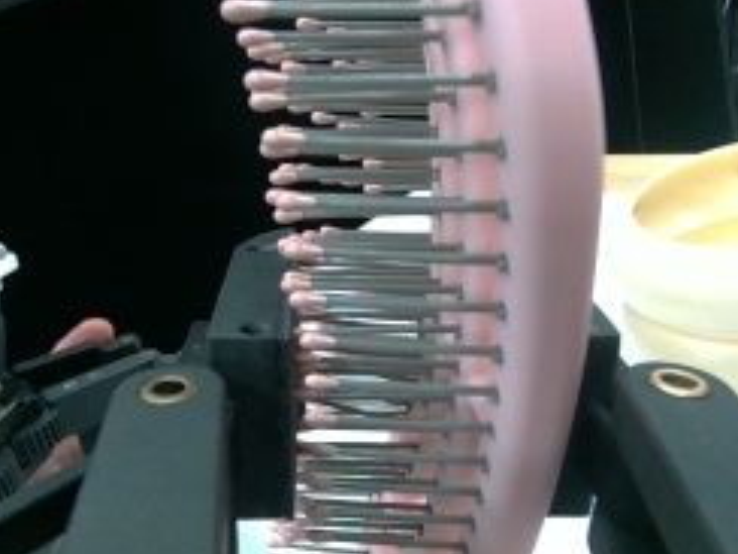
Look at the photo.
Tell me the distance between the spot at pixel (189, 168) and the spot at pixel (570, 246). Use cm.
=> It's about 116.7 cm.
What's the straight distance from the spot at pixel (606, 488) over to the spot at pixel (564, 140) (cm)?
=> Looks like 4.4 cm.
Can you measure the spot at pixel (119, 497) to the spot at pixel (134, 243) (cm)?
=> I'd say 115.6 cm.
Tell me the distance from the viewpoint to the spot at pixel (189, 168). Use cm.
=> Maybe 116.8 cm.
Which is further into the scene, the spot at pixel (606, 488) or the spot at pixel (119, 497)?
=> The farther one is the spot at pixel (606, 488).
